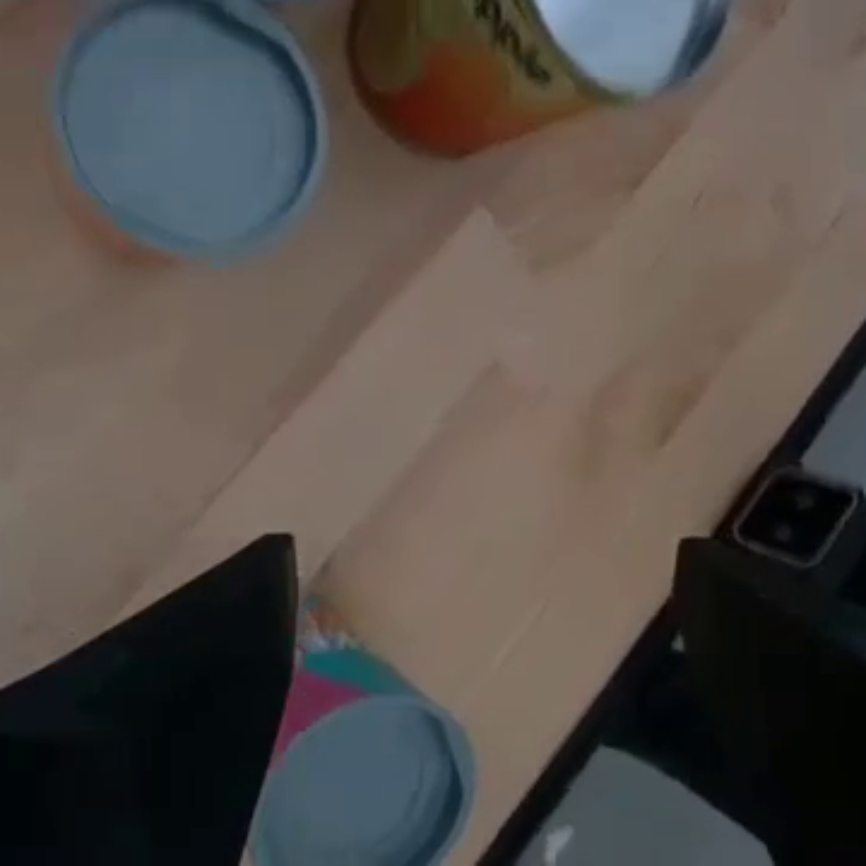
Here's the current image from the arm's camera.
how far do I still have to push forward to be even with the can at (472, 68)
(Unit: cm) About 13.0 centimeters along the axis.
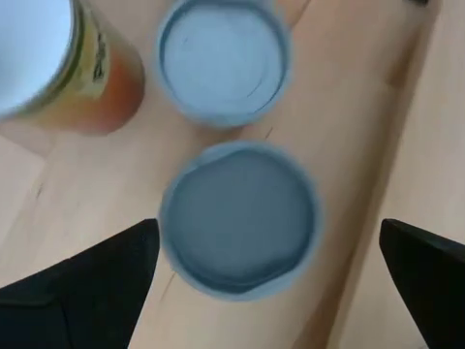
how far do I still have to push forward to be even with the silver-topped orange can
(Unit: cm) About 1.2 centimeters along the axis.
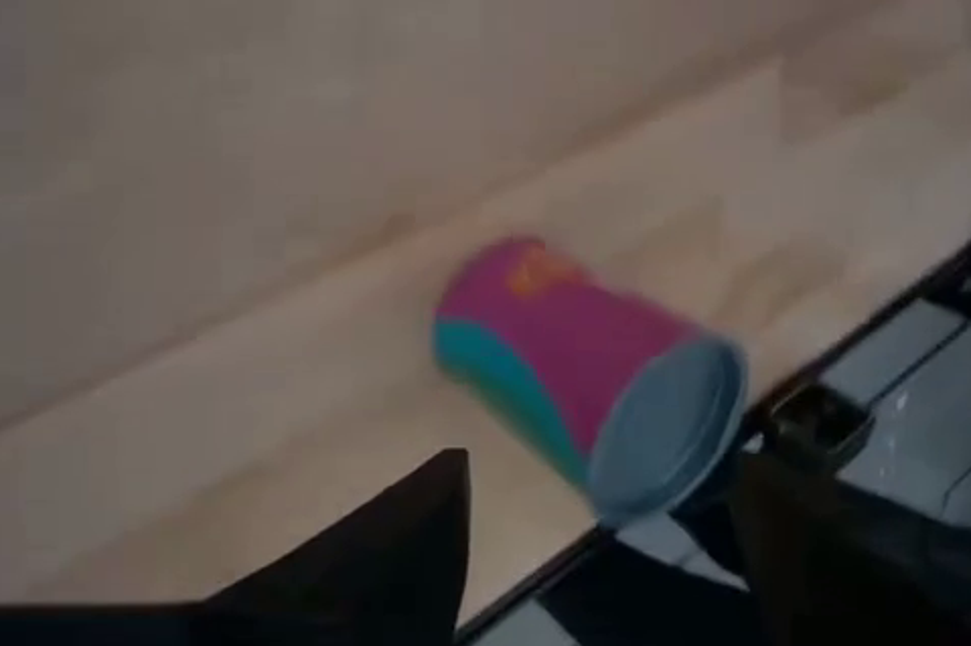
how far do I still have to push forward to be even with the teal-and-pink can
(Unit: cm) About 6.4 centimeters along the axis.
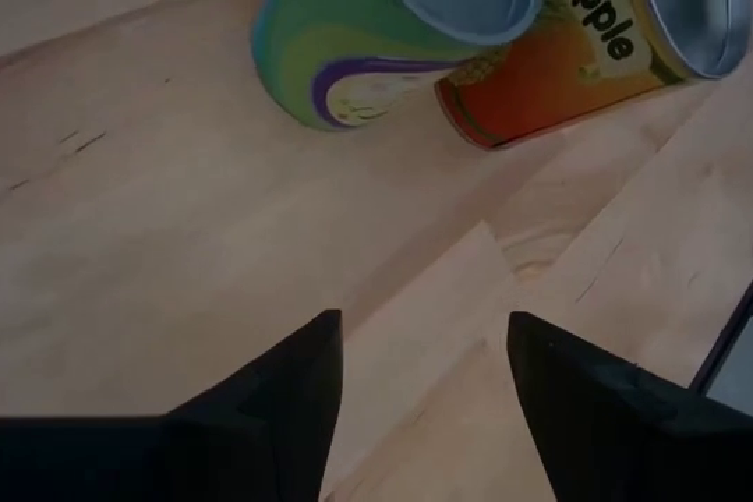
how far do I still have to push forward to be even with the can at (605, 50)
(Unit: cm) About 6.2 centimeters along the axis.
